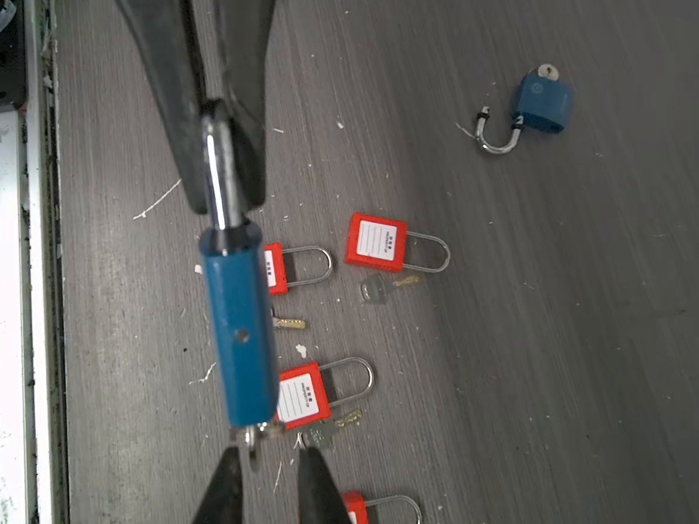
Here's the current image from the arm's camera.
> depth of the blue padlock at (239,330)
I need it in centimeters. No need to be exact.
Roughly 8 centimeters
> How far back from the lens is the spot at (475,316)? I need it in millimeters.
Roughly 361 millimeters
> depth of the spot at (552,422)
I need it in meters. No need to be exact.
Roughly 0.36 meters
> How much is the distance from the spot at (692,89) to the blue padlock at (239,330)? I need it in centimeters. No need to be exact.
Roughly 53 centimeters
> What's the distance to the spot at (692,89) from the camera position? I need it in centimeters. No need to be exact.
Roughly 44 centimeters
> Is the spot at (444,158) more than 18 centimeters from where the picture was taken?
Yes
